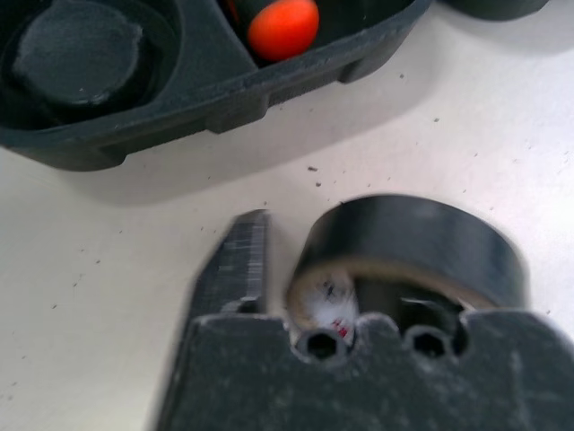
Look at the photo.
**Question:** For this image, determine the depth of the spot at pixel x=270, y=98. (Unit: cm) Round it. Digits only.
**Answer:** 11

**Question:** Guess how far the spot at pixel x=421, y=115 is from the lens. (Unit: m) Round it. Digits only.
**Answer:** 0.13

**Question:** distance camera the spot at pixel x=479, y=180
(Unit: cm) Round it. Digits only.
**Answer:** 12

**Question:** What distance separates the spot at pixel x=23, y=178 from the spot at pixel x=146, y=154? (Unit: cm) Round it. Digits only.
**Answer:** 4

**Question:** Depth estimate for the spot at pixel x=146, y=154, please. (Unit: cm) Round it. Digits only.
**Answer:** 12

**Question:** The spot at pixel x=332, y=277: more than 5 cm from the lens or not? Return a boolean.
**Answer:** True

